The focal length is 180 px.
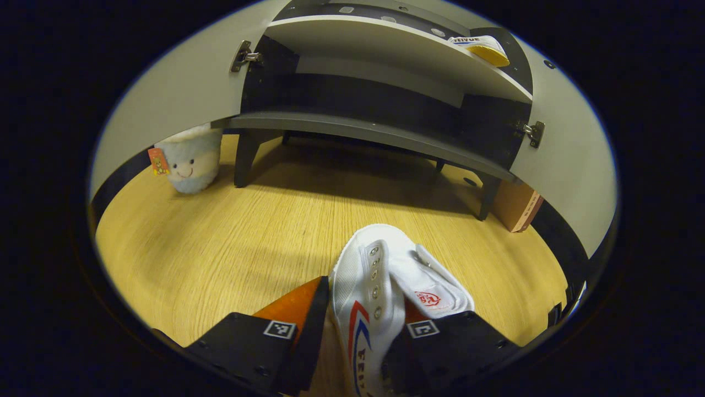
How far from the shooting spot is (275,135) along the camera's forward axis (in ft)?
0.811

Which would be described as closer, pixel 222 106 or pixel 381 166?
pixel 222 106

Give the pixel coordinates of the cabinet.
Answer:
(385,94)

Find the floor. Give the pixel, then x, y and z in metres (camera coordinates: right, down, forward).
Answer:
[232,242], at (-0.135, 0.052, 0.161)

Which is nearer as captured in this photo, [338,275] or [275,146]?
[338,275]

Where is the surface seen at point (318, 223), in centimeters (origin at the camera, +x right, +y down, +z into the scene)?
(-4.2, 3.1, 21.9)

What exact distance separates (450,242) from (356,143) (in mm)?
421

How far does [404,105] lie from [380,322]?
520mm

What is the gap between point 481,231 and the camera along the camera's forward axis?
0.267 metres

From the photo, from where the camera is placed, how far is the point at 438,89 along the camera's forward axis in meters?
0.363

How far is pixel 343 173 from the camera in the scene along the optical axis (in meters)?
0.345

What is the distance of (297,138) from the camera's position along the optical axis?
498mm

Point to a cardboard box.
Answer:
(515, 207)

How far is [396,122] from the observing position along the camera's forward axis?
0.335 meters

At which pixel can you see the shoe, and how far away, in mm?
(380, 298), 105 mm

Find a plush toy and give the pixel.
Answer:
(190, 160)

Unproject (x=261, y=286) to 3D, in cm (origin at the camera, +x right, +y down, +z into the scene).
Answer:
(-8.5, 9.0, 13.2)

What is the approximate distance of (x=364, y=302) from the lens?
0.370ft

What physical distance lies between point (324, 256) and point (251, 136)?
213 mm

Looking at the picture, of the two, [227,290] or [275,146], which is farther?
[275,146]

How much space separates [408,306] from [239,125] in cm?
27.4

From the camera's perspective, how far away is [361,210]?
0.845ft
